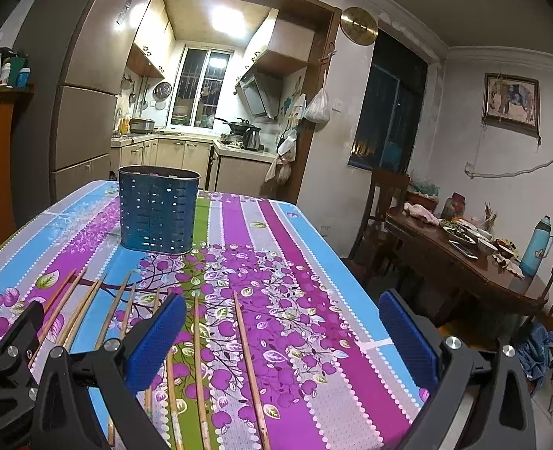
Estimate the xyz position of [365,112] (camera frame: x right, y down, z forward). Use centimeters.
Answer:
(72.5, -93.5, 166.1)

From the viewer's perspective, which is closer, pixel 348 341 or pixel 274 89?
pixel 348 341

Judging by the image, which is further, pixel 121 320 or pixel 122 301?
pixel 122 301

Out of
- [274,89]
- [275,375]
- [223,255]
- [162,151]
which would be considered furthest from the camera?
[162,151]

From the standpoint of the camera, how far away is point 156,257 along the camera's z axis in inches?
14.62

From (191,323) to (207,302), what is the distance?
0.047 meters

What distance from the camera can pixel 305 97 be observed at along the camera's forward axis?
1.557 meters

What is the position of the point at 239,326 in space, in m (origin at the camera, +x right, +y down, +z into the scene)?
(-0.048, 0.129, 0.275)

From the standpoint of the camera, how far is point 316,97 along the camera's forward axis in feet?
4.653

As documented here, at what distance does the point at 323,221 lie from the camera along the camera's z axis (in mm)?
1867

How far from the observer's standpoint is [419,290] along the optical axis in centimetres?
139.9

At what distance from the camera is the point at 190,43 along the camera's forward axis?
2.601 m

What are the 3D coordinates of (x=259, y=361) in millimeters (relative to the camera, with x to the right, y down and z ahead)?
(-20, 156, 236)

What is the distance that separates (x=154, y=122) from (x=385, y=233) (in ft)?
10.119

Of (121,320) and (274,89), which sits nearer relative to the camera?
(121,320)

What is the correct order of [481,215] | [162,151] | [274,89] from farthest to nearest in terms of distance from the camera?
1. [162,151]
2. [274,89]
3. [481,215]

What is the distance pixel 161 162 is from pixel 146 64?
1.379m

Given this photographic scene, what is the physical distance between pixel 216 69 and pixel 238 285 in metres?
3.764

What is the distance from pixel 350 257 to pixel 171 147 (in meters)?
2.603

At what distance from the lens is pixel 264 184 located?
1897 mm

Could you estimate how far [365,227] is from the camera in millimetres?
1947

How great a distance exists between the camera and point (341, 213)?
1901mm

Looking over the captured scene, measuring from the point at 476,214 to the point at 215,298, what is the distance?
6.880 ft
